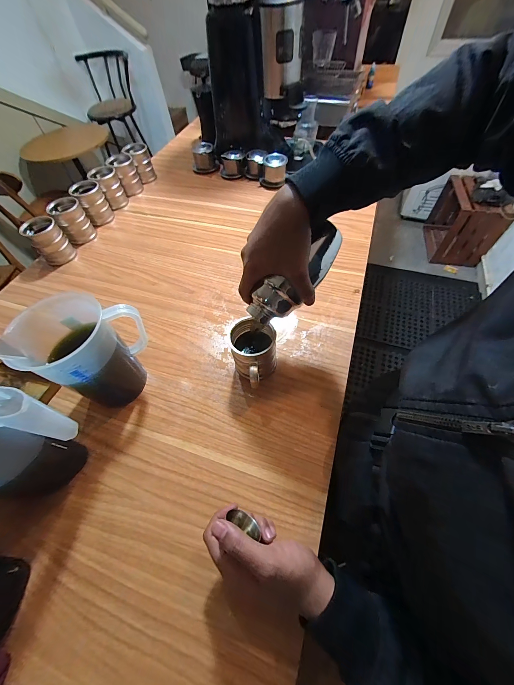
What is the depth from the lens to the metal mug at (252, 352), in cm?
42.5
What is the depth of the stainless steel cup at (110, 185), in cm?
75.9
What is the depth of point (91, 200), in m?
0.689
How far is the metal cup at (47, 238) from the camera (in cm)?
63.5
